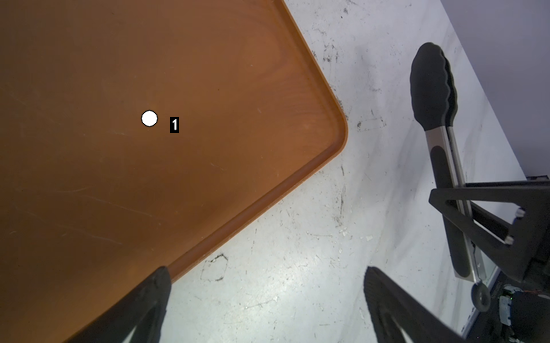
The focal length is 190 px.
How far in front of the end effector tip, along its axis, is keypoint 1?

about 10.1 cm

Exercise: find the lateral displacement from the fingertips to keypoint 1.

left 9.8 cm

